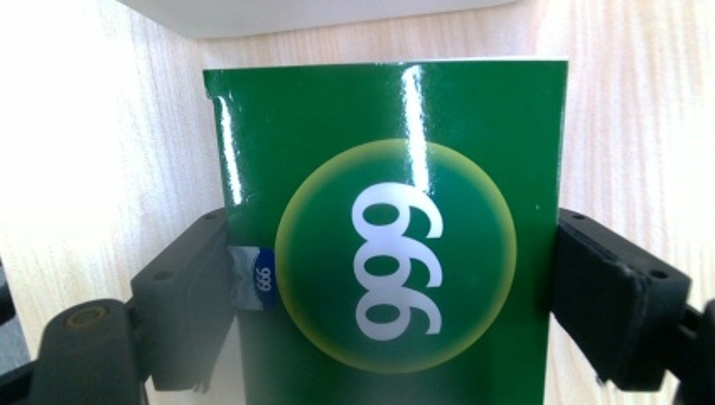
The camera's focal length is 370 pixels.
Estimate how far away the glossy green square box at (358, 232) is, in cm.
8.2
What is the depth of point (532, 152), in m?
0.076
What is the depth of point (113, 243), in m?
0.166
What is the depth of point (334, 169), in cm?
7.7
